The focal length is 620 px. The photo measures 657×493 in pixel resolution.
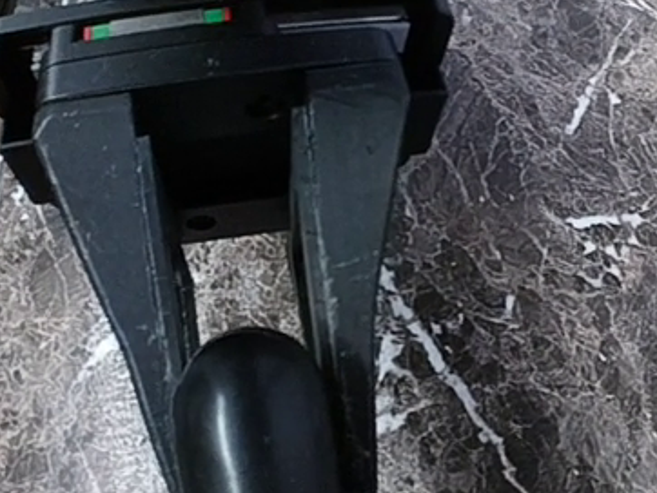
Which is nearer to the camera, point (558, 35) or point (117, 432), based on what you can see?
point (117, 432)

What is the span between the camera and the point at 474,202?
28.1 centimetres

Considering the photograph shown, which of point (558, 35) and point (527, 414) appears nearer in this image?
point (527, 414)

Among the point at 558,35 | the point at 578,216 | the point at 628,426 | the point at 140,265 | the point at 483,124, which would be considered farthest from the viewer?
the point at 558,35

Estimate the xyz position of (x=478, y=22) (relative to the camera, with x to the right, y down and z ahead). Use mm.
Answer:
(87, -132, 343)

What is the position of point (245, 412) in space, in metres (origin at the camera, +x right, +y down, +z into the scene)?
(-0.012, 0.024, 0.088)

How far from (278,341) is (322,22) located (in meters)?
0.066

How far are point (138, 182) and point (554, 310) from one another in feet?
0.654

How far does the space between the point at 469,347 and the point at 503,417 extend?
0.033 m

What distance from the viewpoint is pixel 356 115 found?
4.32 inches

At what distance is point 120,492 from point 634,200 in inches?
10.41

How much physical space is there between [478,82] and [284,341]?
10.23 inches

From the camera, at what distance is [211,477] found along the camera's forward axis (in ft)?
0.283

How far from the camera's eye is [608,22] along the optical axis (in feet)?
1.112

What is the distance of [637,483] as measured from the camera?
21.1 centimetres

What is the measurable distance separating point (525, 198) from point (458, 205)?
33 mm

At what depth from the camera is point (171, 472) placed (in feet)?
0.325

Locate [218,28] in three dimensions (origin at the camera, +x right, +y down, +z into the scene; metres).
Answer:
(-0.021, -0.041, 0.112)

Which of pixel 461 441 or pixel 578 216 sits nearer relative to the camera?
pixel 461 441

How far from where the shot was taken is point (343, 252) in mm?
106

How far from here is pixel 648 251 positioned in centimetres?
26.1

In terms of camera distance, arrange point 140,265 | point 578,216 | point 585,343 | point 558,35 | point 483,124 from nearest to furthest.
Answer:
point 140,265, point 585,343, point 578,216, point 483,124, point 558,35

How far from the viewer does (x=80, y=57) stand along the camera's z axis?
0.108 meters
